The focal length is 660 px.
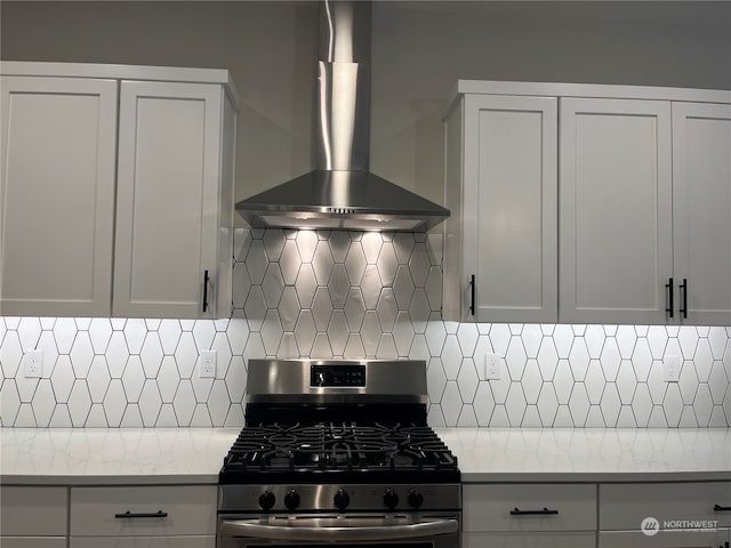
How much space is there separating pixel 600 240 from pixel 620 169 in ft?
0.99

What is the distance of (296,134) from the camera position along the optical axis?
9.70 ft

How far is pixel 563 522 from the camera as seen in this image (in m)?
2.21

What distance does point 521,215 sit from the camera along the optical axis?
2646mm

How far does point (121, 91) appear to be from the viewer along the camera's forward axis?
2539mm

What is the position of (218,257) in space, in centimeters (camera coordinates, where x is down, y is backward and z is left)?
(-6, -257, 57)

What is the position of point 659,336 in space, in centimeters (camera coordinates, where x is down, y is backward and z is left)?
(28, -301, -134)

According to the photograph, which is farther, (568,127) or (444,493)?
(568,127)

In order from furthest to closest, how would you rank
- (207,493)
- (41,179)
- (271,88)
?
1. (271,88)
2. (41,179)
3. (207,493)

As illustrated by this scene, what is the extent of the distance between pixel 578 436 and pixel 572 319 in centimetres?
53

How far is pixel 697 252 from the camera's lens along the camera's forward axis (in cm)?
269

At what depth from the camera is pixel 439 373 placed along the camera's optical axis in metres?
2.94

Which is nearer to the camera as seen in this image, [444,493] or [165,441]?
[444,493]

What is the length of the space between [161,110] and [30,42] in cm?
85

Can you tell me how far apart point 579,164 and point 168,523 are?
2019 millimetres

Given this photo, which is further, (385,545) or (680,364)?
(680,364)

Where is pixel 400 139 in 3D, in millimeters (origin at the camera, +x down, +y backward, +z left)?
(-608, -2984, -158)

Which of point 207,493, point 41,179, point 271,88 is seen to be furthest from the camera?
point 271,88

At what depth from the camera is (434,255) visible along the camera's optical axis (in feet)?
9.72

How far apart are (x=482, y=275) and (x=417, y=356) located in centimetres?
53

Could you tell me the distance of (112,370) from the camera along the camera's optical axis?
2.84 meters

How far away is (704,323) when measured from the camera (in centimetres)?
268

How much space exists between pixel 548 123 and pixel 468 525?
1.57m
